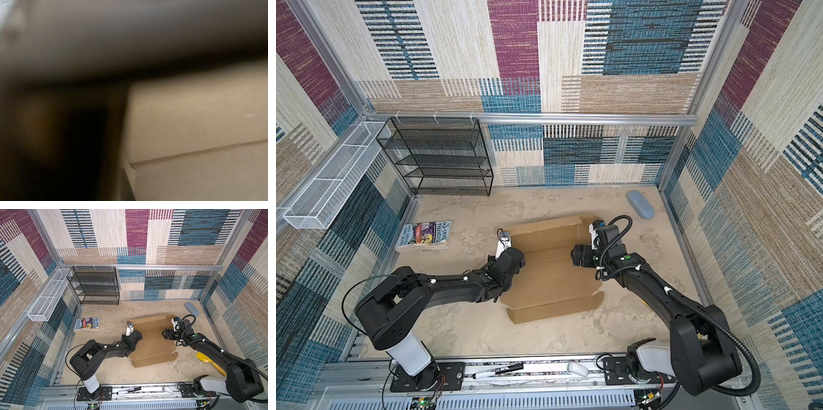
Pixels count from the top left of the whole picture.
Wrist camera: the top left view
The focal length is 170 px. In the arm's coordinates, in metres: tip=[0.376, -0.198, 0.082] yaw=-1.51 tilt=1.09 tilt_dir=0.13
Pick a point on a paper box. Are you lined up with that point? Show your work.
Paper box: pixel (234, 183)
Where the gripper would land, going straight down: (120, 189)
Error right in the image ≈ 0.092 m
Error up in the image ≈ 0.001 m
Image right, in the arm's axes = (cos(yaw), sin(yaw)) = (cos(-1.51), sin(-1.51)) = (0.061, -0.998)
Image up, in the arm's axes = (-sin(yaw), cos(yaw)) = (0.998, 0.061)
Move = error right · image right + error up · image up = 0.092 · (0.061, -0.998) + 0.001 · (0.998, 0.061) = (0.007, -0.092) m
New position = tip + move = (0.376, -0.198) + (0.007, -0.092) = (0.383, -0.290) m
Length of the move = √(0.007² + (-0.092)²) = 0.092 m
Lined up (within 0.02 m)? 0.092 ≥ 0.02, so no
